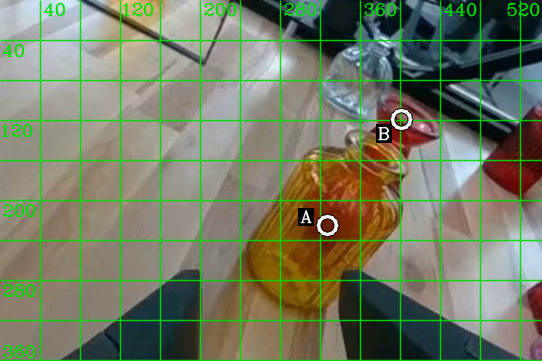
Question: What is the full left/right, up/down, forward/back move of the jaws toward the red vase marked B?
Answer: Right: 0.085 meters, up: 0.004 meters, forward: 0.189 meters.

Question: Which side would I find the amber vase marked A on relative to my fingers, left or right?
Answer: Right.

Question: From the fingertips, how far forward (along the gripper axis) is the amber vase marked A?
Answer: 0.137 meters.

